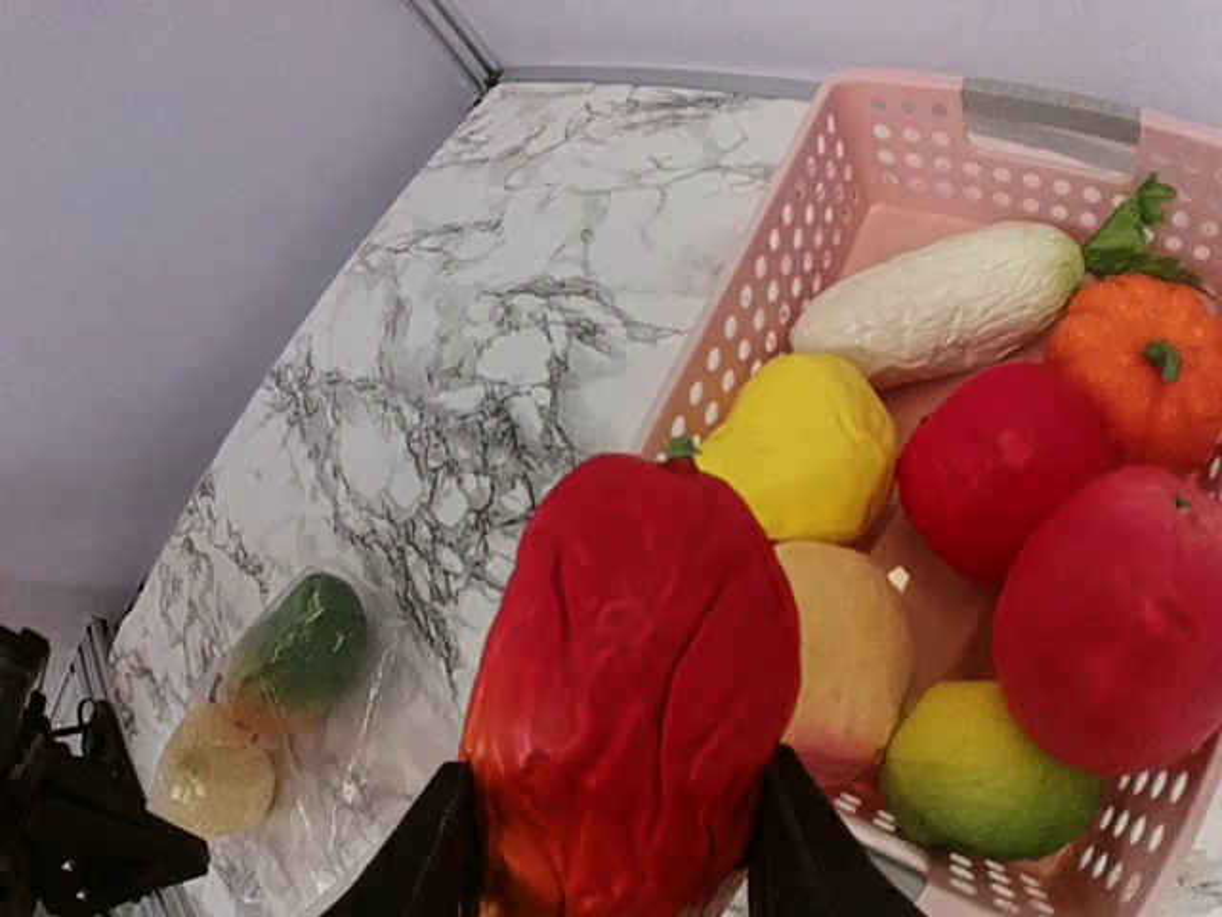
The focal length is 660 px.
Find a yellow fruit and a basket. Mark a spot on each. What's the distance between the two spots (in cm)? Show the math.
Yellow fruit: pixel (804, 447), depth ≈ 21.2 cm
Basket: pixel (902, 161), depth ≈ 27.5 cm
Gap across the image ≈ 16.1 cm
Depth gap = 27.5 − 21.2 = 6.3 cm
Total distance = √(gap across the image² + depth gap²) = √(16.1² + 6.3²) = 17.3 cm
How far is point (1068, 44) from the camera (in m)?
0.236
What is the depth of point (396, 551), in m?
0.374
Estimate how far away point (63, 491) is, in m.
0.487
